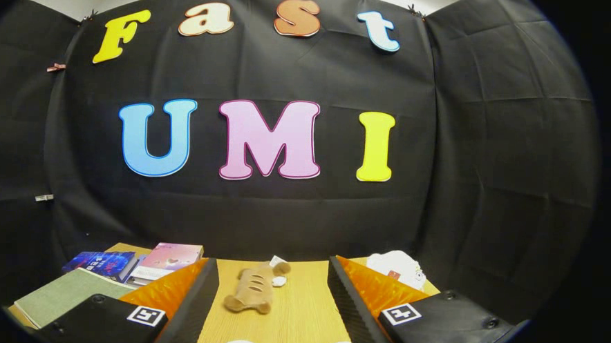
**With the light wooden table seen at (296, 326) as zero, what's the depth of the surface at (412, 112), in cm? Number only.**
47.0

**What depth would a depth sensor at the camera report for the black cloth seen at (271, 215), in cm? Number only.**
79.9

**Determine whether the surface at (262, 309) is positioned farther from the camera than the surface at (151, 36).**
no

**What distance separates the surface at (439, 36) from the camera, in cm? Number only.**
79.8

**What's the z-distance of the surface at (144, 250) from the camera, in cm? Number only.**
69.2

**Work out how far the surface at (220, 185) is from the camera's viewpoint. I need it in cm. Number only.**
75.5

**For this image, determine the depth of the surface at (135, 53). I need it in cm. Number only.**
60.6

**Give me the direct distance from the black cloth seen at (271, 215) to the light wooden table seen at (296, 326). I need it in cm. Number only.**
46.7

